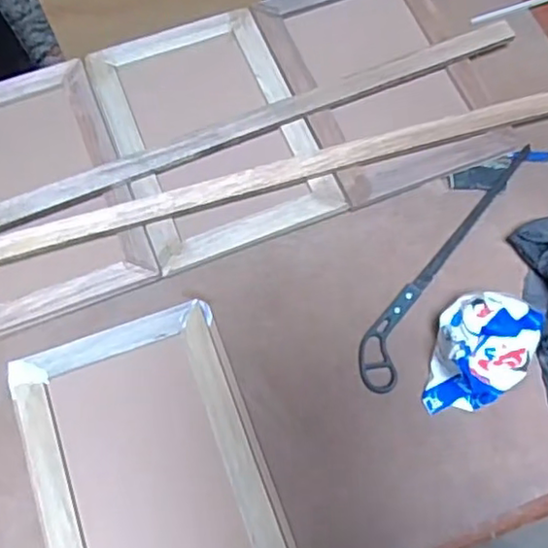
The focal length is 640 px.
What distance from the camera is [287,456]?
0.60 m

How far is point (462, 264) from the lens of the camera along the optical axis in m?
0.68

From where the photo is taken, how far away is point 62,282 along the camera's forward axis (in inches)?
25.85

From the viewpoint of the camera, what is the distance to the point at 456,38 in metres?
0.76

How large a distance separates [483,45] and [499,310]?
0.34 metres

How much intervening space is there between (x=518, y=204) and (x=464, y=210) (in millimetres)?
59

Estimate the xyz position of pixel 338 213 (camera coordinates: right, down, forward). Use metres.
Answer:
(0.068, -0.064, 0.683)

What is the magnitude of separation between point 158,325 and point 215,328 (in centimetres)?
5.7

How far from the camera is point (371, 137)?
2.353ft

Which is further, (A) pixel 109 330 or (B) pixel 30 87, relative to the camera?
(B) pixel 30 87

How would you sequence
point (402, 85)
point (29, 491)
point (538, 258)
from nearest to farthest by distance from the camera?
point (29, 491), point (538, 258), point (402, 85)

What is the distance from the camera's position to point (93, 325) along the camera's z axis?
25.55 inches

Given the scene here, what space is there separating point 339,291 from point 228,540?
0.899ft

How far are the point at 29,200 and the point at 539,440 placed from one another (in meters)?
0.56

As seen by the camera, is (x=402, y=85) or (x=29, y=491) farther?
(x=402, y=85)

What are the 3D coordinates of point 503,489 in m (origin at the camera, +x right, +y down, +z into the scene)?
(0.212, 0.198, 0.590)

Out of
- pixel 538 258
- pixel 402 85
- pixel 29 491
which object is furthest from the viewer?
pixel 402 85

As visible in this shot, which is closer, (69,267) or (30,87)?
(69,267)

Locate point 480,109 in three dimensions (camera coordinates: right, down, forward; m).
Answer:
(0.232, -0.185, 0.727)

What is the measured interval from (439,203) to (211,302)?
27.1 centimetres

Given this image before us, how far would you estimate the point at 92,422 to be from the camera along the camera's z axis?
24.66 inches

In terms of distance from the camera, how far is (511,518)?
1.939 ft

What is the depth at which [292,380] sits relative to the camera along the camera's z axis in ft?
2.04
